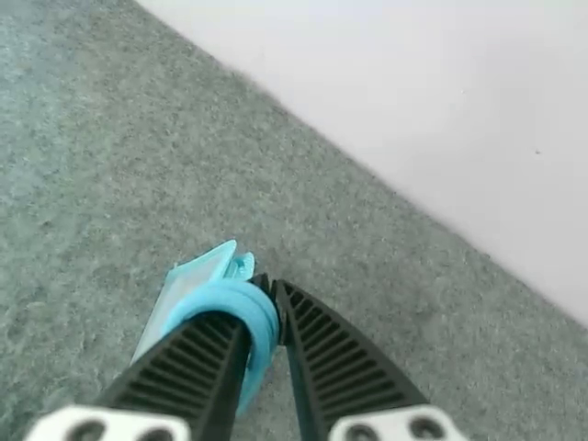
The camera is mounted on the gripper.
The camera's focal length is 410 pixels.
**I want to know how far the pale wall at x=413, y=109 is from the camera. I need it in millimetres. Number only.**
348

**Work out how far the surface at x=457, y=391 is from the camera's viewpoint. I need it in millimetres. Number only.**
370

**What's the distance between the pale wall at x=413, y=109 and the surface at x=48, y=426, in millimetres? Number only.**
335

